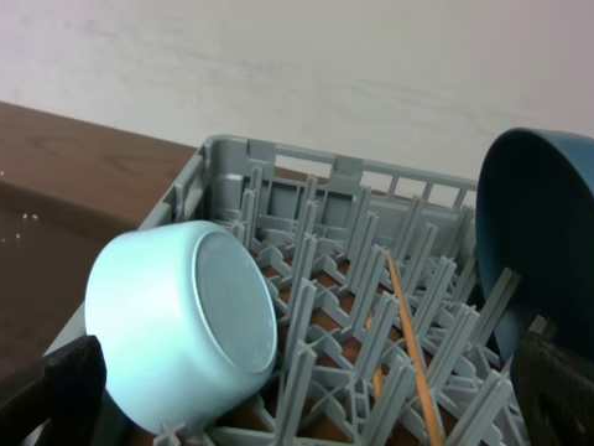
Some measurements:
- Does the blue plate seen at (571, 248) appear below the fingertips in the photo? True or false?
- False.
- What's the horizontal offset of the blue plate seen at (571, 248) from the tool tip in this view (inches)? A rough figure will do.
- Compared with the fingertips, the blue plate sits off to the side by 7 in to the right.
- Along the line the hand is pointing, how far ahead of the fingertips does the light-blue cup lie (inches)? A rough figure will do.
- The light-blue cup lies ahead of the gripper tips, along the gripper axis, by 3 in.
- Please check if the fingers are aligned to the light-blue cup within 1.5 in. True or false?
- false
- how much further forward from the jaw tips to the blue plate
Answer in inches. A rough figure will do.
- The approach-axis offset between the TCP and the blue plate is 7 in.
